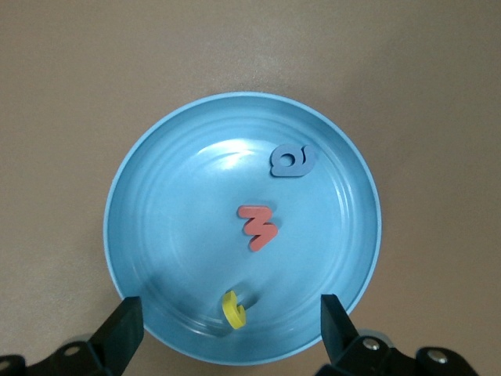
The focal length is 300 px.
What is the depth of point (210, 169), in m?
0.23
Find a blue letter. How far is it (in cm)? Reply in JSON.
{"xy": [292, 160], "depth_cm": 23.2}
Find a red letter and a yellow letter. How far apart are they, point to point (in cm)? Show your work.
Red letter: at (258, 227), depth: about 23.0 cm
Yellow letter: at (234, 309), depth: about 22.0 cm
Gap across the image: about 6.1 cm
Depth gap = 23.0 - 22.0 = 1.0 cm
Distance = sqrt(gap across the image^2 + depth gap^2) = sqrt(6.1^2 + 1.0^2) = 6.2 cm
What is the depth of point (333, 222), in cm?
24.0
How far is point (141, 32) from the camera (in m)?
0.22
